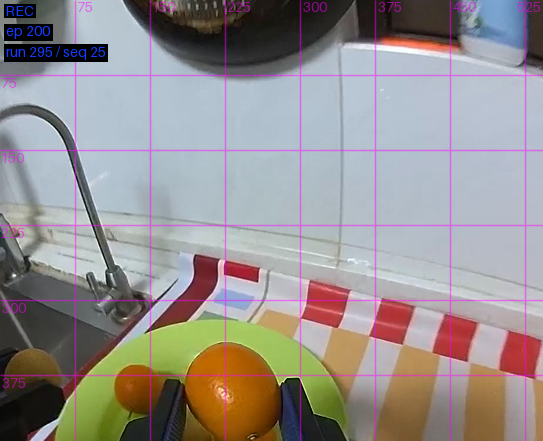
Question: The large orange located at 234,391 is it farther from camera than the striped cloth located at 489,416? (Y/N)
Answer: N

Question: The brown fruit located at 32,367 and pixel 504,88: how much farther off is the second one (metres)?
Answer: 0.103 metres

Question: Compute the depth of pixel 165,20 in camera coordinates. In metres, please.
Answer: 0.261 metres

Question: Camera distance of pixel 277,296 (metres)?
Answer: 0.365 metres

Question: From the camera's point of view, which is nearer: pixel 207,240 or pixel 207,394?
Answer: Pixel 207,394

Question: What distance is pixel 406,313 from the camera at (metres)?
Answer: 0.317 metres

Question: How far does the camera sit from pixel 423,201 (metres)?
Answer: 0.292 metres

